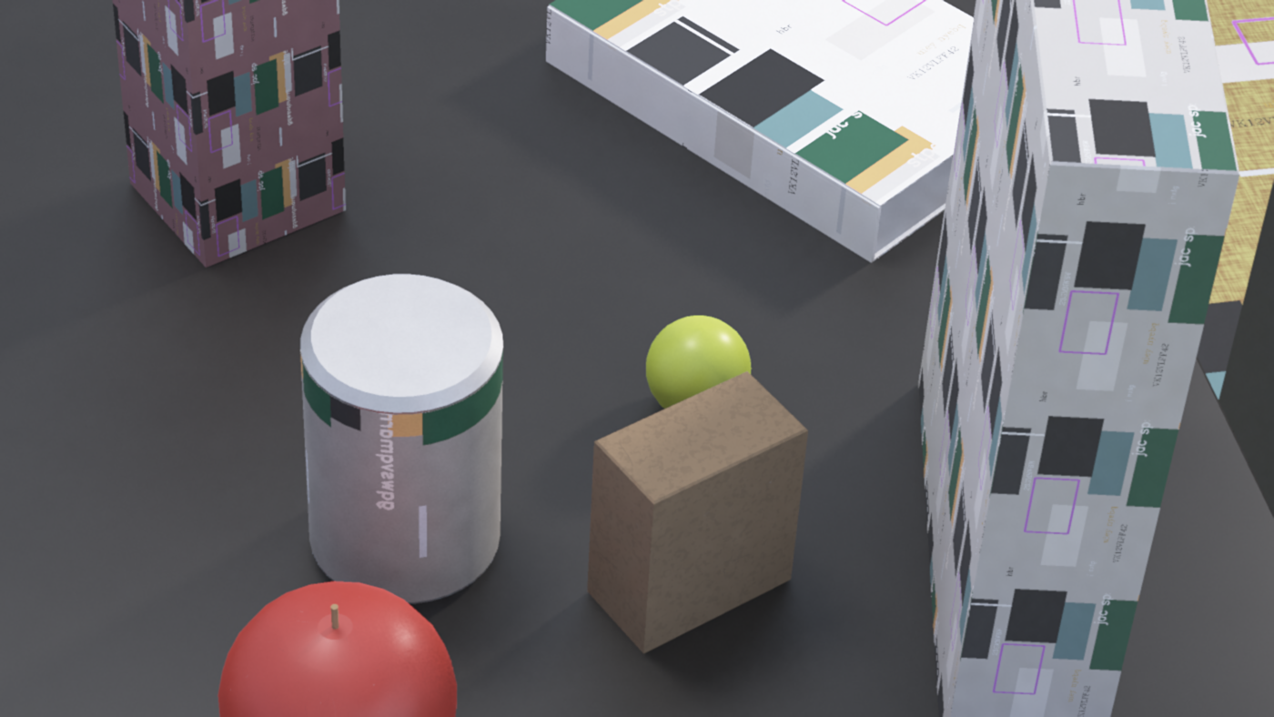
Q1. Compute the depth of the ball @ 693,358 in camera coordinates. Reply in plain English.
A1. In camera coordinates, the ball @ 693,358 has a depth of 117.3 cm.

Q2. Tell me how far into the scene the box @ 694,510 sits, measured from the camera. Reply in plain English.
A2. Measured from the camera, the box @ 694,510 is 107.1 cm away.

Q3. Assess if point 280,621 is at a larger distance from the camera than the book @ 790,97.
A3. No.

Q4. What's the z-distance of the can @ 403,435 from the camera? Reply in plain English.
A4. The can @ 403,435 has a depth from the camera of 105.5 cm.

